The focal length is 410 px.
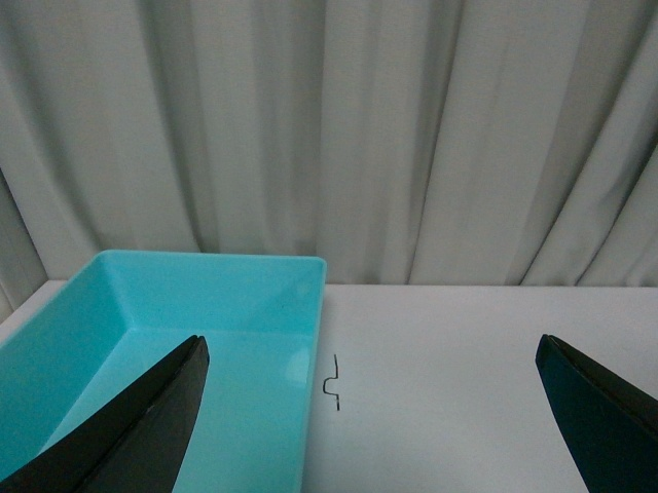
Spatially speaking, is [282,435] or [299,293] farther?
[299,293]

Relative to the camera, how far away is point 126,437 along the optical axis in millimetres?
67

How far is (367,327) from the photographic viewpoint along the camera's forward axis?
0.487 metres

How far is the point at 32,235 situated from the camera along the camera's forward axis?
50.7cm

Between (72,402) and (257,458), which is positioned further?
(72,402)

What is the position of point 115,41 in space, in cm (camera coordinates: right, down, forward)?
(-19.8, -19.6, 37.7)

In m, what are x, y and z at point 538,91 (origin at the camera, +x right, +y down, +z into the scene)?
(0.210, -0.161, 0.408)

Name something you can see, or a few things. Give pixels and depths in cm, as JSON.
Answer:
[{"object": "turquoise bin", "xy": [154, 349], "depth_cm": 44.8}]

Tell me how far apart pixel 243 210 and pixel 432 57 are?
0.259 metres

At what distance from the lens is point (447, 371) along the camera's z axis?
1.411 feet

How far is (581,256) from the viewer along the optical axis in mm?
538

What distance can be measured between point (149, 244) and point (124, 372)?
0.159 meters

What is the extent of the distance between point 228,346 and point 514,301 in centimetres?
36.5

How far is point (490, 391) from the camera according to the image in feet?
1.336

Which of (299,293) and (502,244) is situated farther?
(502,244)

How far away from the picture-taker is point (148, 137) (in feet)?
1.395

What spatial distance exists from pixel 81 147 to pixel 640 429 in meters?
0.521

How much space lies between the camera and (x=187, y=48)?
1.316ft
